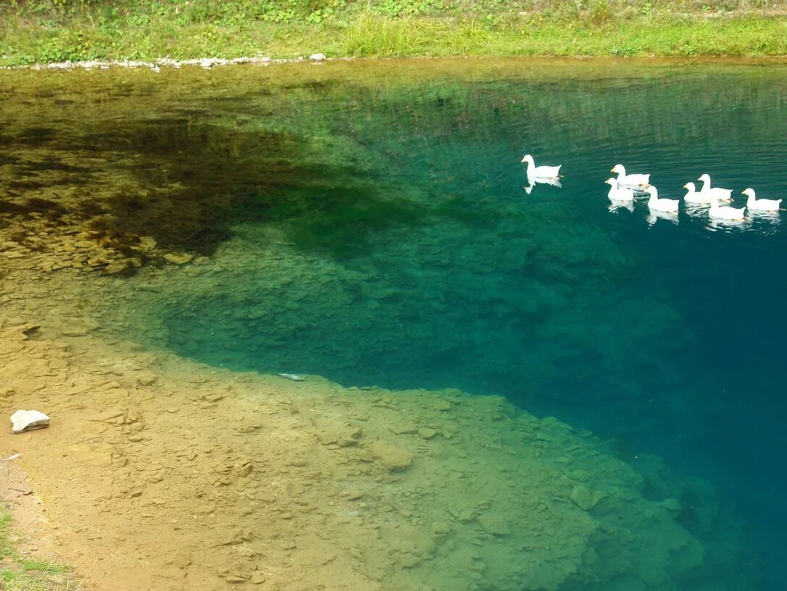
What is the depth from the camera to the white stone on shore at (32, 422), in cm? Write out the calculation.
Edge pixels: (11, 424), (49, 417)
Real span parallel to the image plane ≈ 37.3 cm
Span in pixels = √((49 − 11)² + (424 − 417)²) = 39 px
Focal length ≈ 820 px
Distance from the camera = focal length × real span / span in pixels = 820 × 37.3 / 39 = 784.3 cm
